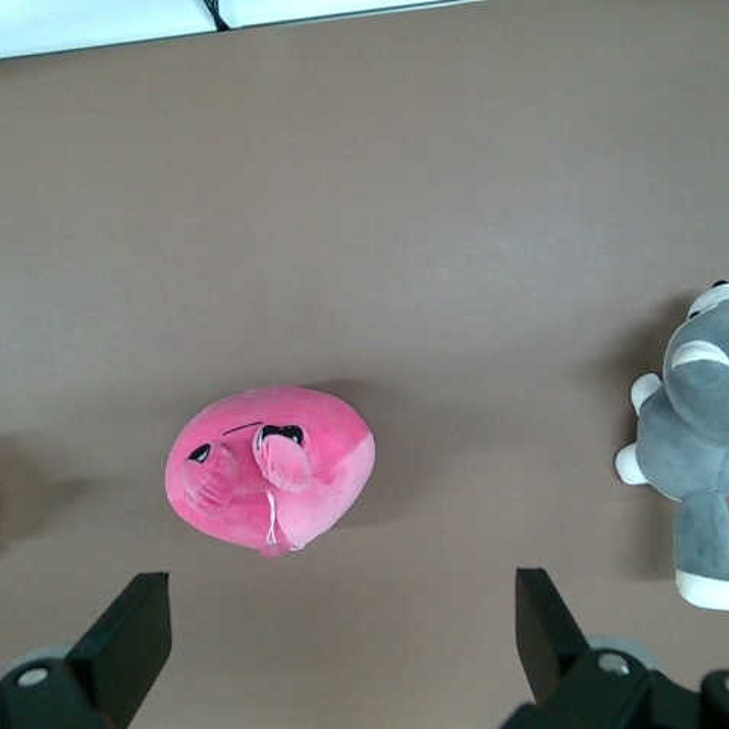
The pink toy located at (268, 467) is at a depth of 0.426 m.
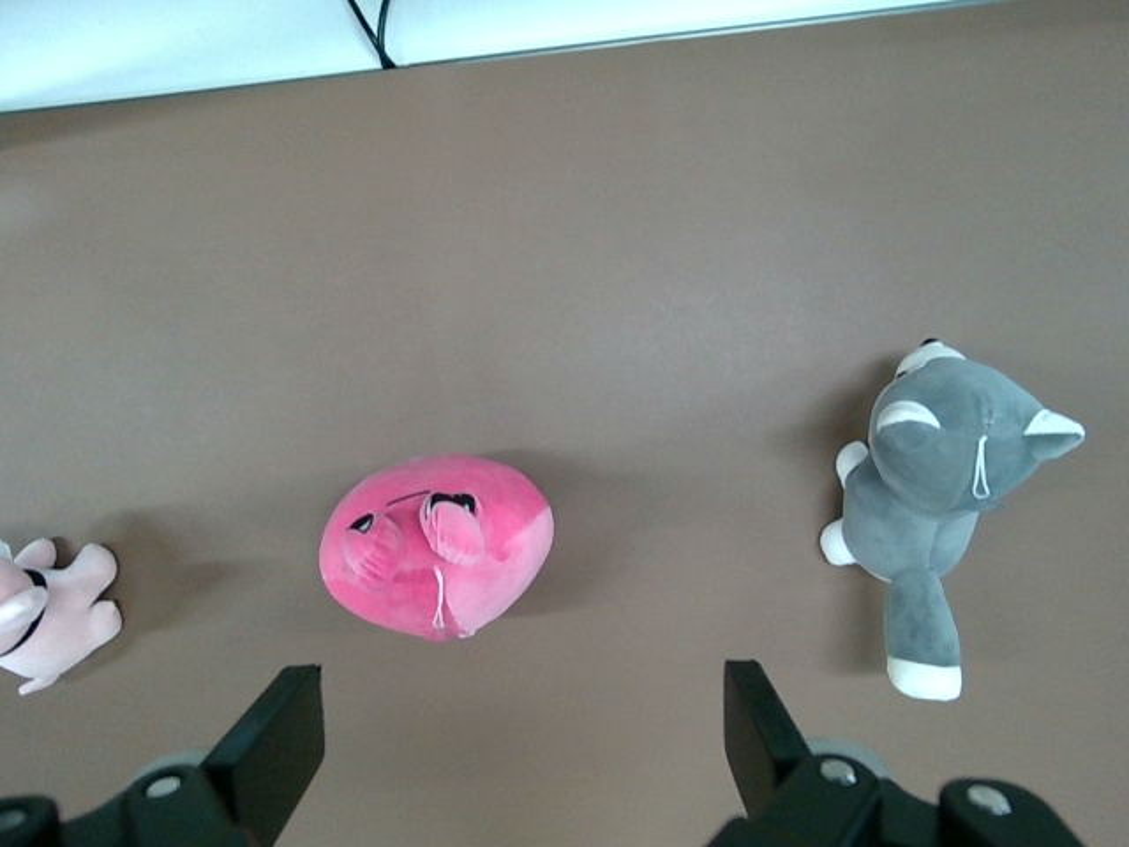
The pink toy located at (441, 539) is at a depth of 0.449 m.
